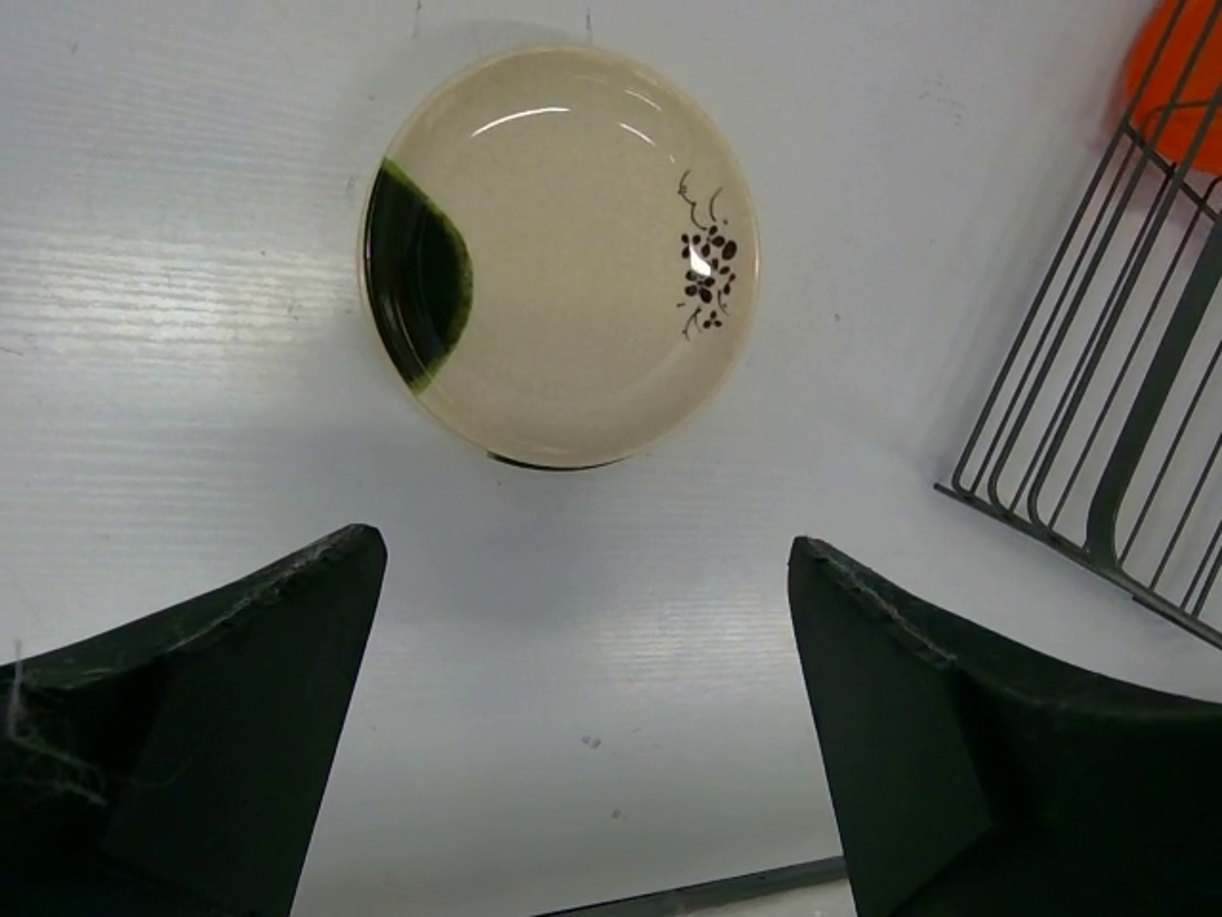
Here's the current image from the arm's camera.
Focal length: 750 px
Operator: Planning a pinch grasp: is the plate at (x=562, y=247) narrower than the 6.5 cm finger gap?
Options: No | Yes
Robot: No
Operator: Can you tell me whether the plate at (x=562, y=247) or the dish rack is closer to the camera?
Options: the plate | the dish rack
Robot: the plate
